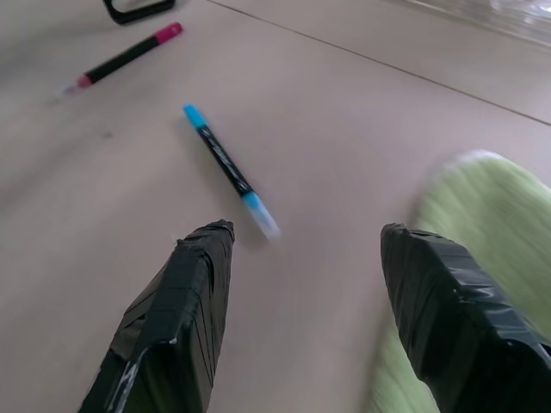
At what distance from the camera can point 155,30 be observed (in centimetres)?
35.9

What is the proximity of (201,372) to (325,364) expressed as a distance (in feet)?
0.397

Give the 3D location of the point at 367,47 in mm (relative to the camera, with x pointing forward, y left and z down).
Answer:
(308, -86, -145)

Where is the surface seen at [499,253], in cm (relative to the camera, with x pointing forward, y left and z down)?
(18.8, -12.7, 2.6)

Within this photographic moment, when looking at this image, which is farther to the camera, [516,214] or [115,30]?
[115,30]

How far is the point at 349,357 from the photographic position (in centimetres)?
17.0

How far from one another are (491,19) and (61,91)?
0.404 meters

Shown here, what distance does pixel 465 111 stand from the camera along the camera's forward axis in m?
0.251

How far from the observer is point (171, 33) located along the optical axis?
34.4cm

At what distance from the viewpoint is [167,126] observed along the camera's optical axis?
0.911 ft

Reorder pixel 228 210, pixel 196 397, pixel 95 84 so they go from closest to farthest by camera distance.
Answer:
pixel 196 397, pixel 228 210, pixel 95 84

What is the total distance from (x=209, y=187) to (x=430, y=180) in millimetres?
149

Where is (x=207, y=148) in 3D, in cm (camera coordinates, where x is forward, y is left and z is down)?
(25.5, 4.9, -4.4)

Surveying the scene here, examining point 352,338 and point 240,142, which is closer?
point 352,338

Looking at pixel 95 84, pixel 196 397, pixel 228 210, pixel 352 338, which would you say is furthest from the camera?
pixel 95 84

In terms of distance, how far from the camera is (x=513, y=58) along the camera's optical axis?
280 mm

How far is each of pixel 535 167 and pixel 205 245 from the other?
0.760 feet

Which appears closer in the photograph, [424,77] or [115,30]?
[424,77]

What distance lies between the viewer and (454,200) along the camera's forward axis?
0.208 meters

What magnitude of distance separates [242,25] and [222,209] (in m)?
0.222

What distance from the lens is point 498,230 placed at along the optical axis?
0.639ft

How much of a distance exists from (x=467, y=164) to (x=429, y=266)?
183mm

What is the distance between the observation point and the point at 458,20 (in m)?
0.315
